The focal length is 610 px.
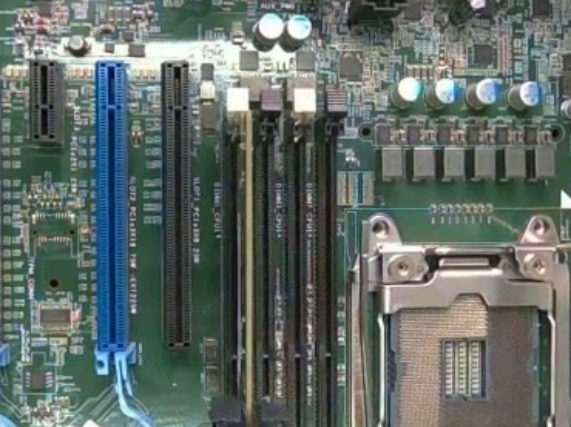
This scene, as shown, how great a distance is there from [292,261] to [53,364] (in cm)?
8.4

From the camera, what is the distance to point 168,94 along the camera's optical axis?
190 mm

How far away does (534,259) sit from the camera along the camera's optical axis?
8.36 inches

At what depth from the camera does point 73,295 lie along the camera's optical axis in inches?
7.44

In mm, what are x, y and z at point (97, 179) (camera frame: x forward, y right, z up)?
(184, -58, 11)

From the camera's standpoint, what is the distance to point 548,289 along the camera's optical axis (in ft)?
0.70

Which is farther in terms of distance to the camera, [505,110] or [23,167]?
[505,110]

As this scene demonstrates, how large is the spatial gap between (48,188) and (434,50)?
5.34 inches

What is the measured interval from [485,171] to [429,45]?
0.05 meters

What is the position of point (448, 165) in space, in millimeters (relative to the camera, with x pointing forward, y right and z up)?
(206, 53, 16)

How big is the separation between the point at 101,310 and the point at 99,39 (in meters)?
0.09

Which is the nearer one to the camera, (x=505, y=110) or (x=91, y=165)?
(x=91, y=165)

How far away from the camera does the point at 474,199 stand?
21.3 cm

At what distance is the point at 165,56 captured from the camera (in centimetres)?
19.4

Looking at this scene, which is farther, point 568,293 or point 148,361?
point 568,293

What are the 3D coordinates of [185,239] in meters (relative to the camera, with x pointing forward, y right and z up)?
(0.193, -0.032, -0.008)

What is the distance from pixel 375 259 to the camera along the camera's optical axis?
20.5 cm

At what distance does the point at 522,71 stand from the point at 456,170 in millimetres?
43

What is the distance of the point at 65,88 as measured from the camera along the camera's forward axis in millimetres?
188

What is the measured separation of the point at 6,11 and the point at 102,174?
62mm

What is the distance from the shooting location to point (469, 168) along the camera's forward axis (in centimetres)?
20.9
